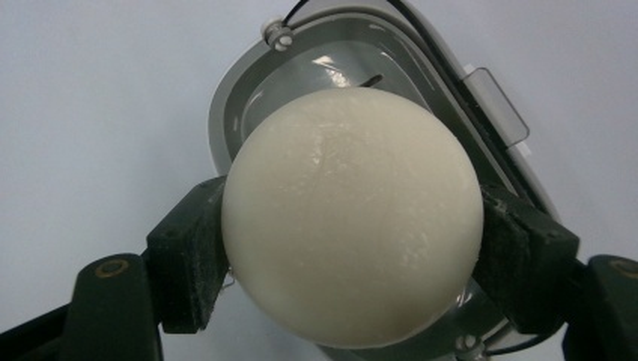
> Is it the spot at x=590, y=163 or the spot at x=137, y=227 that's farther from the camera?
the spot at x=137, y=227
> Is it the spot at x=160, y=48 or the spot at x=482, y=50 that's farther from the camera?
the spot at x=160, y=48
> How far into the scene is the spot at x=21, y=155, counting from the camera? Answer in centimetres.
approx. 18.5 centimeters
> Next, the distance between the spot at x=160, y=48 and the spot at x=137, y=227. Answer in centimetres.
approx. 9.6 centimeters
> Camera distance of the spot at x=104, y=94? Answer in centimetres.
approx. 17.9 centimeters
